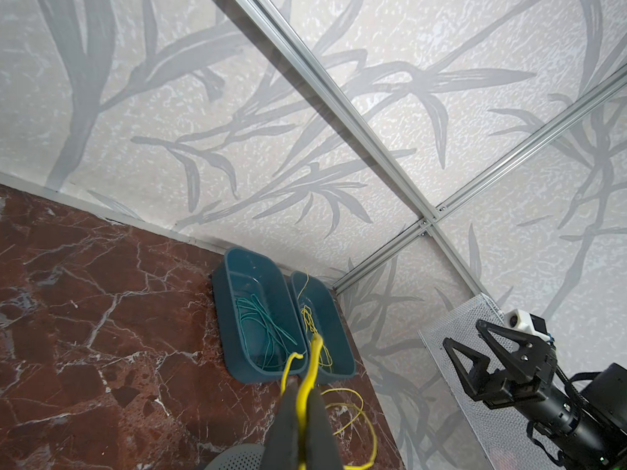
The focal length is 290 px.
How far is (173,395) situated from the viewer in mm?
389

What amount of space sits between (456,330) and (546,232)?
0.33 m

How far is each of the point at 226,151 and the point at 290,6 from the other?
23.0 cm

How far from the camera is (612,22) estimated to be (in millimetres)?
615

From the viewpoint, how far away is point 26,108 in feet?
1.20

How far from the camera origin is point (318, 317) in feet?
2.53

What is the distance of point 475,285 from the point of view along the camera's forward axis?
77.1 cm

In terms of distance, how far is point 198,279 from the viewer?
54.6 cm

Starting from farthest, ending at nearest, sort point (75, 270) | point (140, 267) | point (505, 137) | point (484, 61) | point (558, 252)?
point (505, 137) → point (558, 252) → point (484, 61) → point (140, 267) → point (75, 270)

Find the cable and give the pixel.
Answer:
(310, 376)

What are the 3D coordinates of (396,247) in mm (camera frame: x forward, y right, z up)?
(942, 266, -38)

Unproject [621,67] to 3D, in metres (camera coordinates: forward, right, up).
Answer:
(0.725, 0.735, 0.373)

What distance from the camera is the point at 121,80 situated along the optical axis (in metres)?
0.38

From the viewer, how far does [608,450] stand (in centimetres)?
35.8

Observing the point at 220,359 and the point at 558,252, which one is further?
the point at 558,252

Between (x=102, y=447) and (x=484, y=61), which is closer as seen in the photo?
(x=102, y=447)

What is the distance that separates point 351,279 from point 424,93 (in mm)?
593

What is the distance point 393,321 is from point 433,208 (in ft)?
1.12
